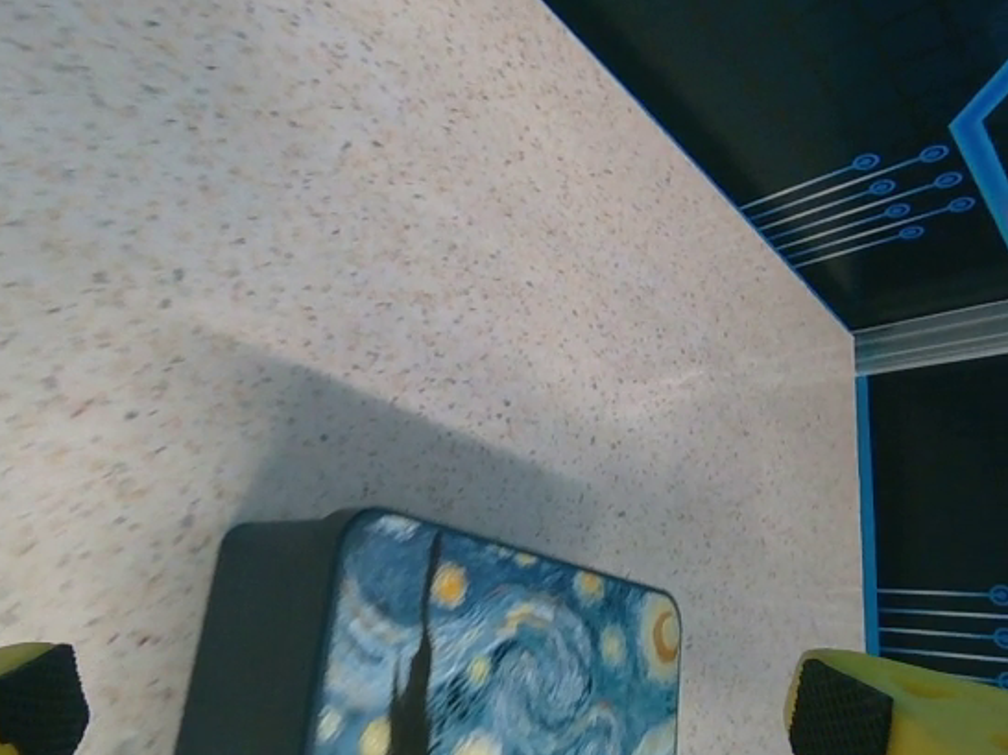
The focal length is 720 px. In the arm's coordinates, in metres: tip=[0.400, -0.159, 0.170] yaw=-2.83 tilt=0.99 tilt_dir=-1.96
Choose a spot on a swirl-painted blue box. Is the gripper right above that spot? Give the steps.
Swirl-painted blue box: at (421, 693)
Going straight down, the gripper lands at: (48, 622)
Offset right in the picture ≈ 0.075 m
Offset up in the picture ≈ -0.017 m
Picture right, in the arm's axes = (cos(yaw), sin(yaw)) = (cos(-2.83), sin(-2.83)) = (-0.952, -0.307)
Picture up, in the arm's axes = (-sin(yaw), cos(yaw)) = (0.307, -0.952)
Move = offset right * picture right + offset up * picture up = 0.075 * (-0.952, -0.307) + (-0.017) * (0.307, -0.952) = (-0.077, -0.007) m
Goal = tip + move = (0.400, -0.159) + (-0.077, -0.007) = (0.323, -0.166) m
Distance to move = sqrt((-0.077)^2 + (-0.007)^2) = 0.077 m
Lined up (within 0.02 m)? 0.077 >= 0.02, so no
